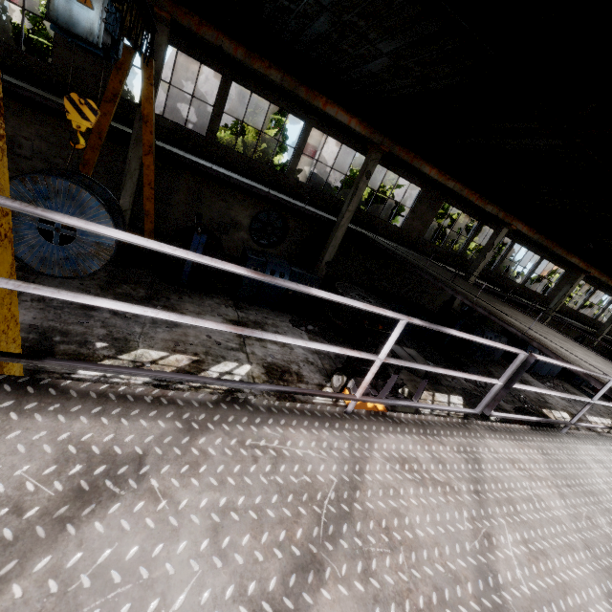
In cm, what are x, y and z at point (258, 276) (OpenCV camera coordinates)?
(-18, -11, 118)

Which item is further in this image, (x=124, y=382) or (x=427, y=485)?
(x=124, y=382)

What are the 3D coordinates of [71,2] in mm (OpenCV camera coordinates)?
(-3332, -4310, 4344)

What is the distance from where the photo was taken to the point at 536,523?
1.63 m

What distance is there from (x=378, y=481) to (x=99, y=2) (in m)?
6.87

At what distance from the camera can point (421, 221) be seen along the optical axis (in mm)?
19688

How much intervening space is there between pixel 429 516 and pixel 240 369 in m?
7.48

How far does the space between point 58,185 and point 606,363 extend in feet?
49.0

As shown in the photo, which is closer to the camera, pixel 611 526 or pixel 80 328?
pixel 611 526

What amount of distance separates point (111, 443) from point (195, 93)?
81010 mm

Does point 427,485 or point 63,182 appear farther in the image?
point 63,182

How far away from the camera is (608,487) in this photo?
91.8 inches

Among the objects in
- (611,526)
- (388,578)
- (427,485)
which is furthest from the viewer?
(611,526)

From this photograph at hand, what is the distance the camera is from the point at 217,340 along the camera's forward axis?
30.1 feet

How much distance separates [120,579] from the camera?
0.78m

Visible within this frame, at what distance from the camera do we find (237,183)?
1315 cm

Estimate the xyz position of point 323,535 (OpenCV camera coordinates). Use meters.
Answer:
(0.06, 0.82, 1.10)

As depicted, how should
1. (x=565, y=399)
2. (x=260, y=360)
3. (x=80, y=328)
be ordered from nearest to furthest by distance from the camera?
(x=80, y=328)
(x=260, y=360)
(x=565, y=399)

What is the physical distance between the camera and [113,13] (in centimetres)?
461

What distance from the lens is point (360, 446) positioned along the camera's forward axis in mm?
1588

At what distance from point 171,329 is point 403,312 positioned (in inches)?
434

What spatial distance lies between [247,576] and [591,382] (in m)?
8.86

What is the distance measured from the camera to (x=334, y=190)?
979 inches
